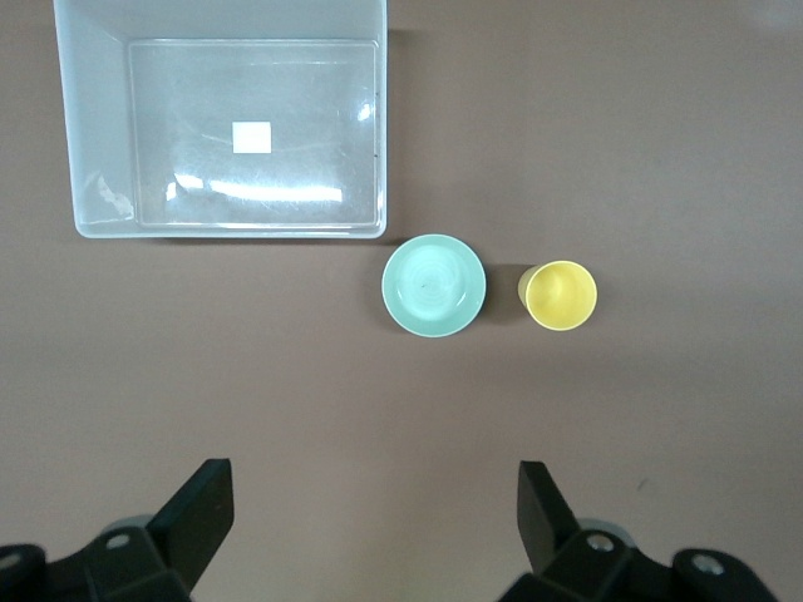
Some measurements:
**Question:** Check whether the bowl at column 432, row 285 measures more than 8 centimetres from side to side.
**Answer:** Yes.

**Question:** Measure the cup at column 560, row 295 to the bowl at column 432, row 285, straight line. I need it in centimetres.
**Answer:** 15.3 centimetres.

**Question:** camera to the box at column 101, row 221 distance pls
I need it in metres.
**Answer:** 0.521 metres.

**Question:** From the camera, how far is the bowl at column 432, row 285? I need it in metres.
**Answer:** 0.602 metres.

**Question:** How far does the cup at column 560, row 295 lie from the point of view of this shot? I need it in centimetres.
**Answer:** 57.3 centimetres.

